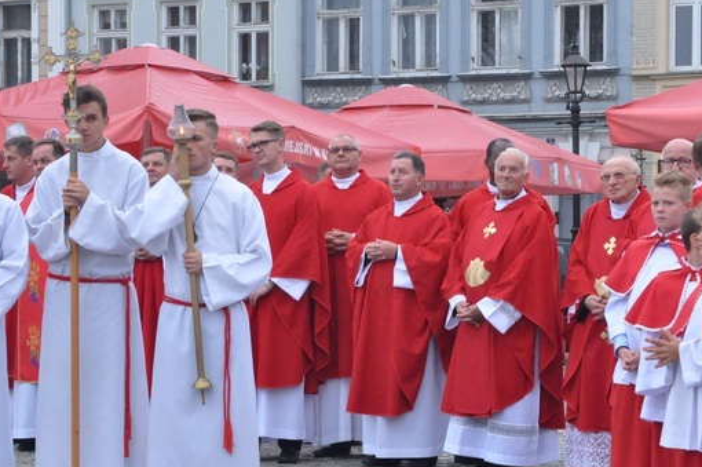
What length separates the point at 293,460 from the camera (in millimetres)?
11350

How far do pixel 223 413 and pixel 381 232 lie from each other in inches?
132

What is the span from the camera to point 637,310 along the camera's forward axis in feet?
25.2

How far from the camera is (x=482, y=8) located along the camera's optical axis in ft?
99.6

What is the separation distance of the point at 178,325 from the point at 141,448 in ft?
2.43

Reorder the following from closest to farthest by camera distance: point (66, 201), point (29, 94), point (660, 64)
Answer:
point (66, 201) → point (29, 94) → point (660, 64)

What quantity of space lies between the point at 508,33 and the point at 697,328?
23545 millimetres

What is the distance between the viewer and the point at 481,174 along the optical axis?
16.5m

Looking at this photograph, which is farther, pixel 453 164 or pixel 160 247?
pixel 453 164

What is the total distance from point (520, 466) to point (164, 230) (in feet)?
10.6

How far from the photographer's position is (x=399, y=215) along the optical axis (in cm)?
1133

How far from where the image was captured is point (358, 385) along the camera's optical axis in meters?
11.2

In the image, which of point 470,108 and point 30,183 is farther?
point 470,108

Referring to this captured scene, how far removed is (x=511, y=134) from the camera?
1937cm

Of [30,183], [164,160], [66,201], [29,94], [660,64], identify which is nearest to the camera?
[66,201]

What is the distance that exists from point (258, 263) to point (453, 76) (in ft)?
73.4

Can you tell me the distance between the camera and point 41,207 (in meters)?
8.63

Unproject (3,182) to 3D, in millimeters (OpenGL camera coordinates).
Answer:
(-6758, 989, -34282)

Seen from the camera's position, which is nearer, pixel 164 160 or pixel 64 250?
pixel 64 250

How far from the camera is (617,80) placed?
2906cm

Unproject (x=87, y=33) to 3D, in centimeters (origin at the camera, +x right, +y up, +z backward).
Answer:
(-502, 380, -3356)

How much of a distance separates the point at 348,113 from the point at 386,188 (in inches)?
239

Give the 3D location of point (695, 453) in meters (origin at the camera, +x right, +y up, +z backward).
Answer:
(1.40, -0.90, -7.10)
